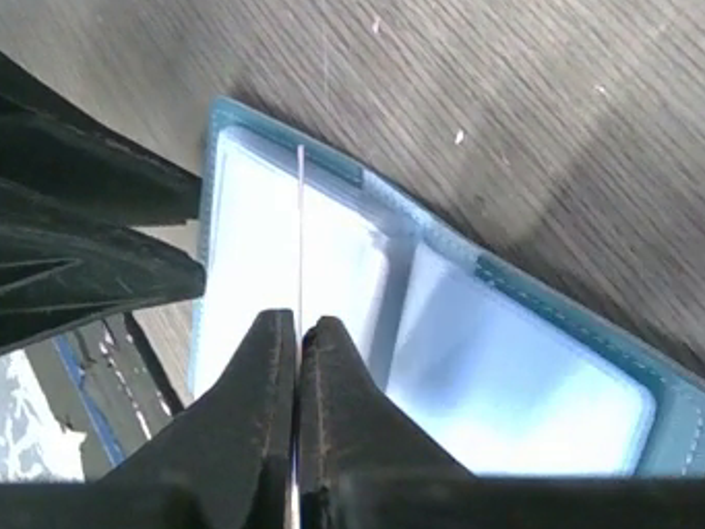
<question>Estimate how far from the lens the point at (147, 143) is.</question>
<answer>30.2 cm</answer>
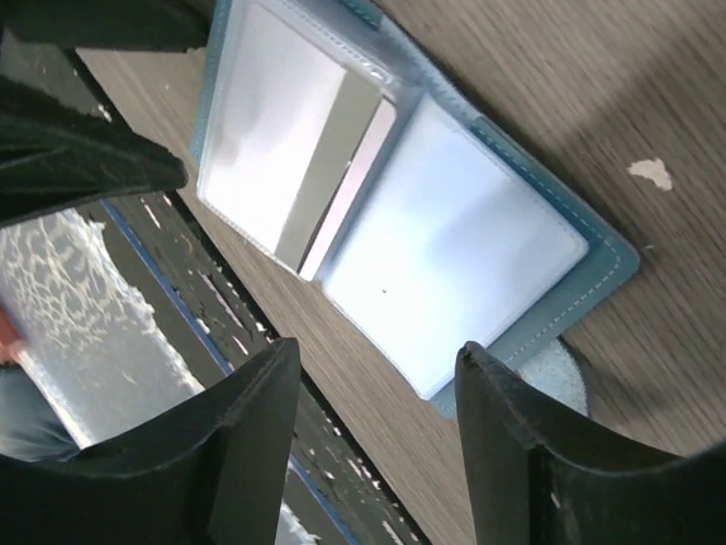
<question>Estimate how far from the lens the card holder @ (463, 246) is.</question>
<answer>16.4 cm</answer>
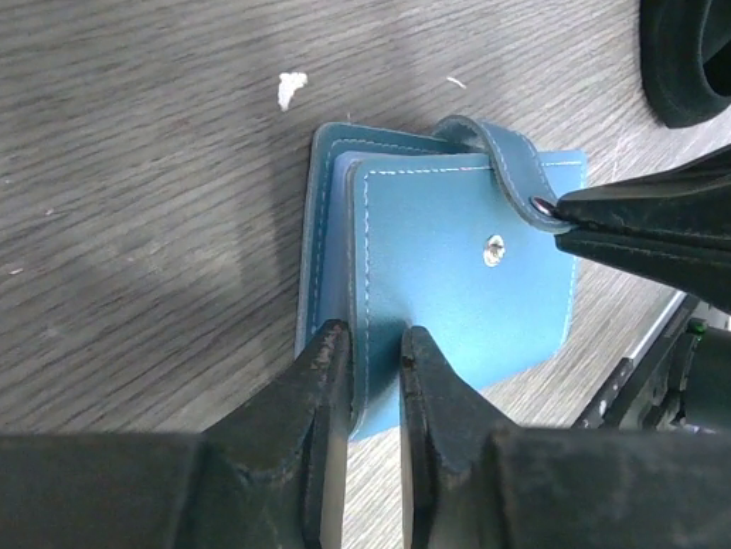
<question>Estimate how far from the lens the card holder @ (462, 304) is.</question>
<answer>16.0 cm</answer>
